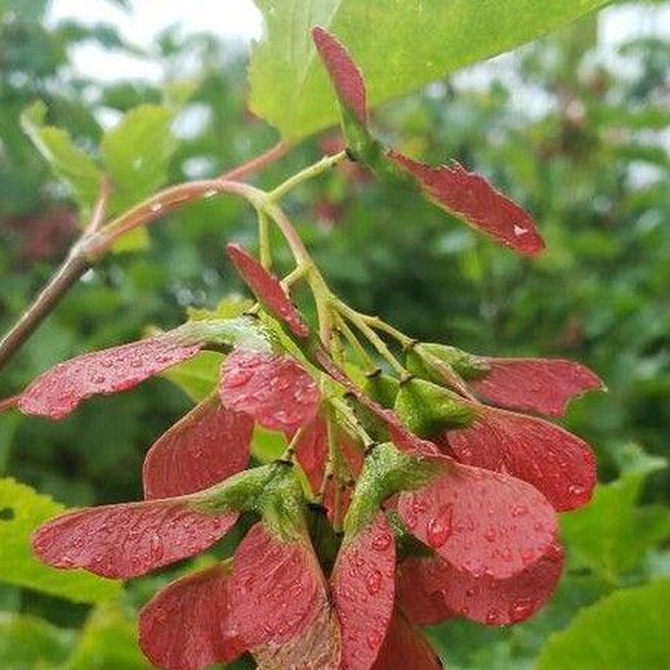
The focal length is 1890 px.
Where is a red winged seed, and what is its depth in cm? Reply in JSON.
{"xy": [128, 537], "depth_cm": 18.8}
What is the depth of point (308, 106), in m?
0.24
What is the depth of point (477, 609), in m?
0.19
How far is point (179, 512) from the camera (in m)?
0.19
